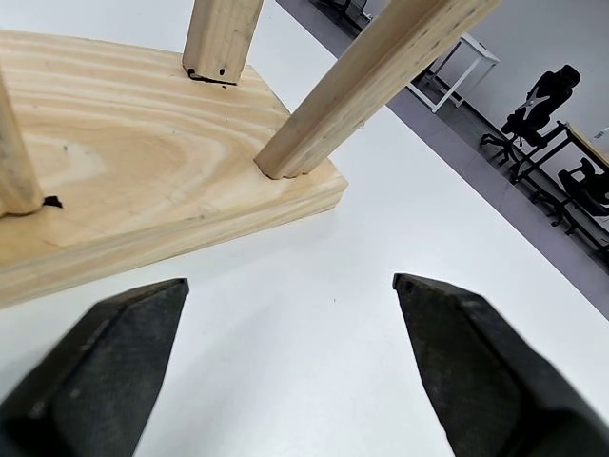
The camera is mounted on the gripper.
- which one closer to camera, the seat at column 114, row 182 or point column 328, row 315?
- the seat at column 114, row 182
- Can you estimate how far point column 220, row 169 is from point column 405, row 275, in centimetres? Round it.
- 12 cm
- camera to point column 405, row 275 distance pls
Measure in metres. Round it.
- 0.10 m
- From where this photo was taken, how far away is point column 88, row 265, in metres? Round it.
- 0.12 m
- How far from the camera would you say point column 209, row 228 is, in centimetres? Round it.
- 15 cm
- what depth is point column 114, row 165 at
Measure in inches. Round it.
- 5 in
